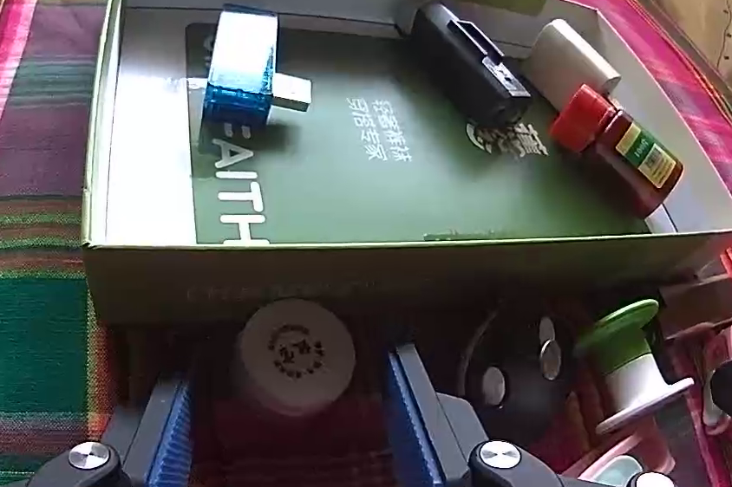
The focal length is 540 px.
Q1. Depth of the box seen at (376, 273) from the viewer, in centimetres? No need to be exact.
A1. Estimated at 12 cm.

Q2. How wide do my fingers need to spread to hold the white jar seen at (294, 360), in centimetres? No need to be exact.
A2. That'd be about 3 cm.

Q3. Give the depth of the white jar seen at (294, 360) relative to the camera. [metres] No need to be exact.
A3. Estimated at 0.12 m.

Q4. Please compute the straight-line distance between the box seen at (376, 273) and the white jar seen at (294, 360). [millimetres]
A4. I get 28 mm.

